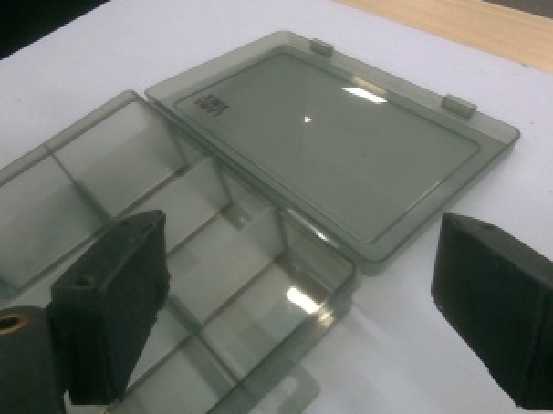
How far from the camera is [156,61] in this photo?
13.79 inches

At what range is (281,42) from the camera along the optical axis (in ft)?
1.11

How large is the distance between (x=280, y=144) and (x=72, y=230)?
0.460ft

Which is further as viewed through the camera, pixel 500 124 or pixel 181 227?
pixel 500 124

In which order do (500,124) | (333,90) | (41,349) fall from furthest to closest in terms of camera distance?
(333,90) > (500,124) > (41,349)

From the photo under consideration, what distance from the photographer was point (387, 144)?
10.03 inches

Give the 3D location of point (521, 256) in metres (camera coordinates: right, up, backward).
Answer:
(0.047, -0.009, -0.077)

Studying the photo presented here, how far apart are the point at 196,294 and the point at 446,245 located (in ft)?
0.38

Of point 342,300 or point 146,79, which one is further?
point 146,79

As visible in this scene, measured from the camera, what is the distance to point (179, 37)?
0.37 meters

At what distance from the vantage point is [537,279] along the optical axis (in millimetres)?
69

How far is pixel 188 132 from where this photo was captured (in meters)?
0.23

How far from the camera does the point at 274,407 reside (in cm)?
14.2

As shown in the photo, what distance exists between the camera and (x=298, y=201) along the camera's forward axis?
238 mm

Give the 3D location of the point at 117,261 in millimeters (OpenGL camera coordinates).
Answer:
(-29, -10, -72)

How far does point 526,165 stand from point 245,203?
0.534ft

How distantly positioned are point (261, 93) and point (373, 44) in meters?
0.10

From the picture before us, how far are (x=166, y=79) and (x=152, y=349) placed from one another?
0.23 meters

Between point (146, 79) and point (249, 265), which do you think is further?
point (146, 79)

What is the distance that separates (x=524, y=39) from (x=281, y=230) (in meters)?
0.28

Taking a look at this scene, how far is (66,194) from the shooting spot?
215 mm

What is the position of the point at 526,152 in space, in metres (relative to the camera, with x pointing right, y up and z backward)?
(0.146, 0.032, -0.236)

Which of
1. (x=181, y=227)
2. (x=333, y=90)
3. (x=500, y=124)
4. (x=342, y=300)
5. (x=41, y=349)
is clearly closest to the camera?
(x=41, y=349)
